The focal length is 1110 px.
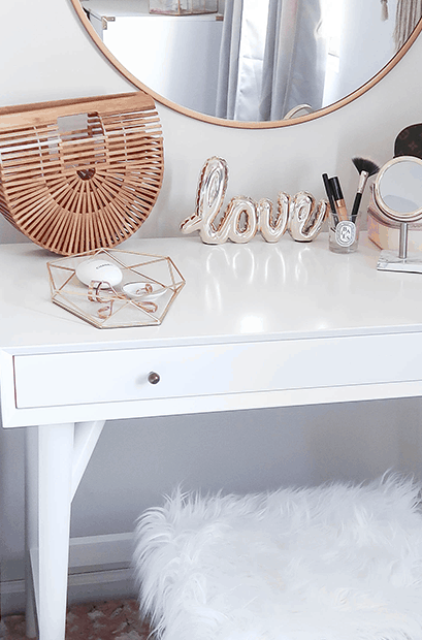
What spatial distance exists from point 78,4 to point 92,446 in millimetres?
785

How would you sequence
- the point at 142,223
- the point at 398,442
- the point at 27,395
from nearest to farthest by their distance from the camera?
the point at 27,395, the point at 142,223, the point at 398,442

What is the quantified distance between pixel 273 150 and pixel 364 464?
0.70 m

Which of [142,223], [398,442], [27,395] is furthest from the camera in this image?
[398,442]

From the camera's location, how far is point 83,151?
181cm

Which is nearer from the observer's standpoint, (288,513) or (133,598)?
(288,513)

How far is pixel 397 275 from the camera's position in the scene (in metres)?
1.83

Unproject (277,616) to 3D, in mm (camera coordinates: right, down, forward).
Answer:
(89, 399, 1477)

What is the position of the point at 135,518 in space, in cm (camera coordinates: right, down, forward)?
(-15, 40, 224)

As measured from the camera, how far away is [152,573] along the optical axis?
160 cm

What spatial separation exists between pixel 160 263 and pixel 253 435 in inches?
21.2

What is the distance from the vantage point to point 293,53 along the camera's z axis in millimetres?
2020

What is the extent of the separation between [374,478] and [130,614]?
583 mm

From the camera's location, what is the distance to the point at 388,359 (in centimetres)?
164

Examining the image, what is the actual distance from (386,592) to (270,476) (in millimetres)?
769

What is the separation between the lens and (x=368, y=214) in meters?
2.00

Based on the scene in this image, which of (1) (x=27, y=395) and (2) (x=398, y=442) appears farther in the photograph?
(2) (x=398, y=442)

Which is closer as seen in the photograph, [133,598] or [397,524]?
[397,524]

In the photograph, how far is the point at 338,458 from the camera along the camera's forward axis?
2320 millimetres

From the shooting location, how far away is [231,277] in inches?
71.2

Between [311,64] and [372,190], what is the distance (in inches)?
10.1

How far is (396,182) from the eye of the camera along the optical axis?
72.1 inches

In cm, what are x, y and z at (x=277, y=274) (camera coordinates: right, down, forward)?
(11, -8, 183)
